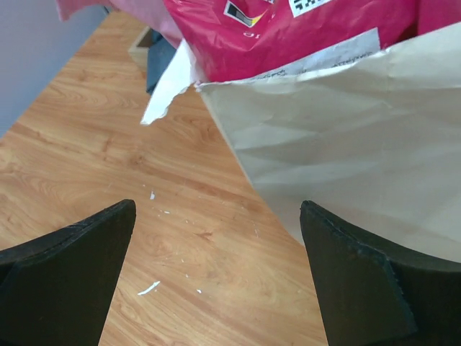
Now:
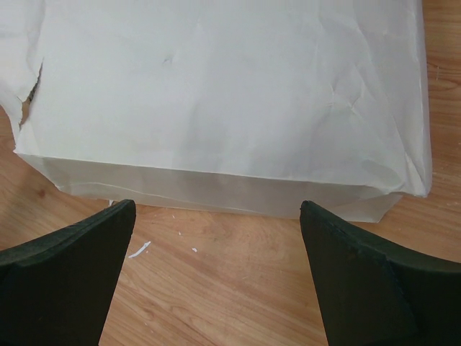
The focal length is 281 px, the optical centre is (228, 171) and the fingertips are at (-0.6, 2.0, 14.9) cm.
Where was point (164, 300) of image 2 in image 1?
[168, 335]
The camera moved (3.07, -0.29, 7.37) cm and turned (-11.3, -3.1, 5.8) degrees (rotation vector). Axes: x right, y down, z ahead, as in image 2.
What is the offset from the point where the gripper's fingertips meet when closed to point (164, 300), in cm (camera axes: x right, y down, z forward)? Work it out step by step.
Same point in image 1: (168, 335)
Lens distortion: small
With the camera's turn undone = (168, 335) rotated by (11.3, 3.1, -5.8) degrees = (201, 271)
Parallax in x = 201 − 164 = 37 px
Pixels from centre = 201 − 228 = -27 px
Depth = (focal length × move right − pixels from centre × move ahead) ÷ parallax = (281 × 3.07 − (-27) × 7.37) ÷ 37 = (862.67 − (-198.99)) ÷ 37 = 1061.66 ÷ 37 = 28.7 cm
Right of the camera = (x − centre x) × depth ÷ focal length = (164 − 228) × 28.7 ÷ 281 = -6.5 cm
Down from the camera = (y − centre y) × depth ÷ focal length = (300 − 171) × 28.7 ÷ 281 = 13.2 cm
From the fingertips = (right, down, depth) − fingertips = (-6.5, 13.2, 28.7) − (-0.6, 2.0, 14.9) = (-5.9, 11.2, 13.8) cm
Between the fingers? no
